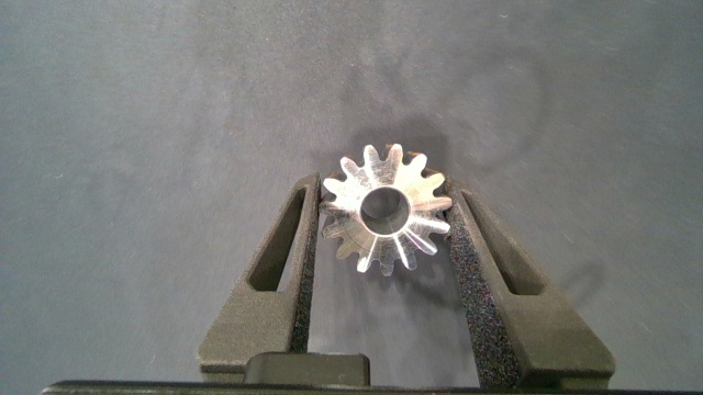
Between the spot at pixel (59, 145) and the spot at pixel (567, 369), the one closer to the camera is the spot at pixel (567, 369).
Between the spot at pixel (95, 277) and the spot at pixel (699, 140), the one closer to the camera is the spot at pixel (699, 140).
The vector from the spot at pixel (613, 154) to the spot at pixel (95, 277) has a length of 25.1 cm.
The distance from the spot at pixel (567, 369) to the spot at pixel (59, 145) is 21.4 cm.
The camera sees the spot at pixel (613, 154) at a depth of 15.4 cm.
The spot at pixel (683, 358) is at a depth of 16.5 cm.
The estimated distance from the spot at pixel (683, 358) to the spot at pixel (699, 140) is 10.0 cm.
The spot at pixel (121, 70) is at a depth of 16.2 cm.
